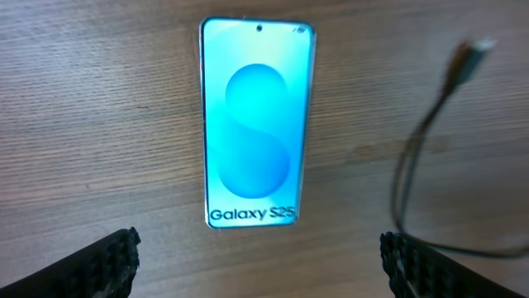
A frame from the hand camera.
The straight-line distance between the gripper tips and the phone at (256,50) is 11.7cm.
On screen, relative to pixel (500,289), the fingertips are higher.
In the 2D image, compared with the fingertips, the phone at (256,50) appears higher.
